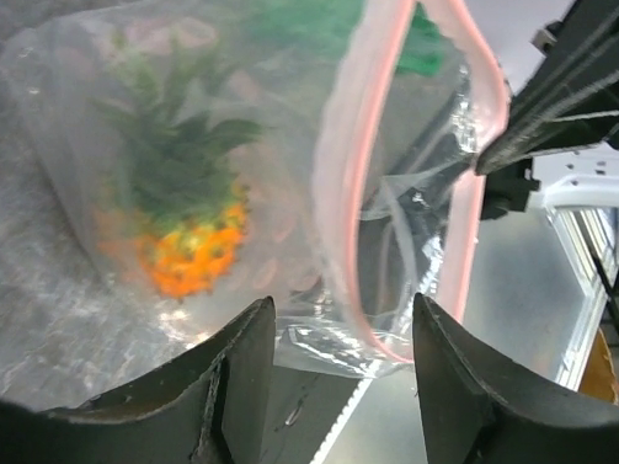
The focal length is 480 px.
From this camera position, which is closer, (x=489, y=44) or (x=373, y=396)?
(x=373, y=396)

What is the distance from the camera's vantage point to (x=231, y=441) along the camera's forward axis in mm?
94

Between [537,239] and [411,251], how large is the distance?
684 mm

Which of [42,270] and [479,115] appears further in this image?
[42,270]

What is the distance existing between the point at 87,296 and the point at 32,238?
0.055m

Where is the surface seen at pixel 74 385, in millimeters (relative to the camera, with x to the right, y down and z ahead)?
(-169, 111, 356)

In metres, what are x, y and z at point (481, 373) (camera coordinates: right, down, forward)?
(0.032, 0.026, 0.087)

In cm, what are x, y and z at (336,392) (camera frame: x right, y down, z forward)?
(2.9, 16.9, 50.3)

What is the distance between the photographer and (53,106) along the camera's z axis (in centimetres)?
36.5

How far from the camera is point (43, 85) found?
36.2cm

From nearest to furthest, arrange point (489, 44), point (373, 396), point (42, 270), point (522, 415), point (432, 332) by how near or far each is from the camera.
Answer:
1. point (522, 415)
2. point (432, 332)
3. point (42, 270)
4. point (373, 396)
5. point (489, 44)

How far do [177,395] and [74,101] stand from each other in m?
0.357

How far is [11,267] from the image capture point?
0.340m

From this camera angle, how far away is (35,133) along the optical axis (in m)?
0.356

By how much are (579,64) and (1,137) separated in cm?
35.4

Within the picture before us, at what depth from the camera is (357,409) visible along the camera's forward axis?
52.0 cm

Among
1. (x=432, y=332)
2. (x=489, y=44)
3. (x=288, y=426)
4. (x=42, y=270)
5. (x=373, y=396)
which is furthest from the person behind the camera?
(x=489, y=44)

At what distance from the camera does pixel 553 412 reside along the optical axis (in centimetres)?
6.5

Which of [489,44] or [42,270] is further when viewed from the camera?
[489,44]

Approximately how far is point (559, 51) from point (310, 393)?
385mm

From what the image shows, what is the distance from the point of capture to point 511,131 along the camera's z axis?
0.209m

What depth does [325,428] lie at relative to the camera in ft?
1.607

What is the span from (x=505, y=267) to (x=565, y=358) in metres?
0.267
